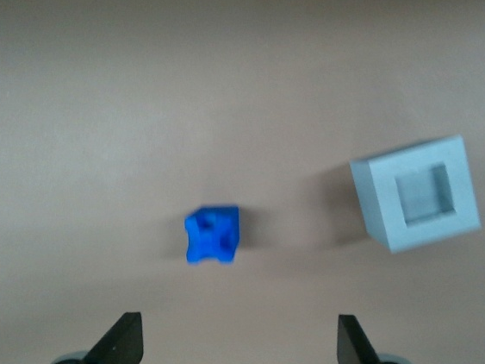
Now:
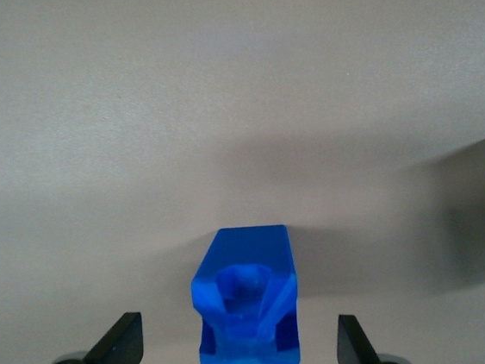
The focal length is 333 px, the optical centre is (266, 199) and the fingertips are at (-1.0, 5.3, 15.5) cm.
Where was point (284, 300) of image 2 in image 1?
[224, 228]
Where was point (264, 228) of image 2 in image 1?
[226, 206]
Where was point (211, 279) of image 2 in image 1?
[193, 218]
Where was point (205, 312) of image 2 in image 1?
[190, 231]
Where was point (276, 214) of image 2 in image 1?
[232, 197]
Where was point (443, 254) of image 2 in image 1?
[325, 226]
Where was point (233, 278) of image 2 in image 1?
[204, 220]
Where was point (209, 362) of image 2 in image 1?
[191, 254]
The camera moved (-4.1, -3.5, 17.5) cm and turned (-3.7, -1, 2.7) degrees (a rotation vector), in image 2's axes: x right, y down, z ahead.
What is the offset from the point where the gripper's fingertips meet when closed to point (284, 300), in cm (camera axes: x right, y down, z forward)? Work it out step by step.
Same point in image 1: (224, 228)
Lens distortion: small
Without the rotation = (224, 228) rotated by (3.7, 1, -2.7) degrees = (231, 208)
Disparity in y = 208 - 300 = -92 px
Pixels from centre = 208 - 199 = 9 px
Depth = (focal length * move down - pixels from centre * move ahead) / disparity = (333 * (-3.5) - 9 * 17.5) / (-92) = (-1165.5 - 157.5) / (-92) = -1323 / (-92) = 14.4 cm
Right of the camera = (x - centre x) * depth / focal length = (284 - 266) * 14.4 / 333 = 0.8 cm
Down from the camera = (y - centre y) * depth / focal length = (300 - 199) * 14.4 / 333 = 4.4 cm
From the fingertips = (right, down, depth) - fingertips = (0.8, 4.4, 14.4) - (-1.0, 5.3, 15.5) = (1.8, -0.9, -1.1) cm
Between the fingers? maybe
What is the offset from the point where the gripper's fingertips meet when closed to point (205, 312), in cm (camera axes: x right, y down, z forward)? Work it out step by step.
Same point in image 1: (190, 231)
Lens distortion: small
Without the rotation = (190, 231) rotated by (3.7, 1, -2.7) degrees = (197, 213)
Disparity in y = 213 - 312 = -99 px
Pixels from centre = 213 - 199 = 14 px
Depth = (focal length * move down - pixels from centre * move ahead) / disparity = (333 * (-3.5) - 14 * 17.5) / (-99) = (-1165.5 - 245) / (-99) = -1410.5 / (-99) = 14.2 cm
Right of the camera = (x - centre x) * depth / focal length = (205 - 266) * 14.2 / 333 = -2.6 cm
Down from the camera = (y - centre y) * depth / focal length = (312 - 199) * 14.2 / 333 = 4.8 cm
From the fingertips = (right, down, depth) - fingertips = (-2.6, 4.8, 14.2) - (-1.0, 5.3, 15.5) = (-1.6, -0.5, -1.3) cm
Between the fingers? yes
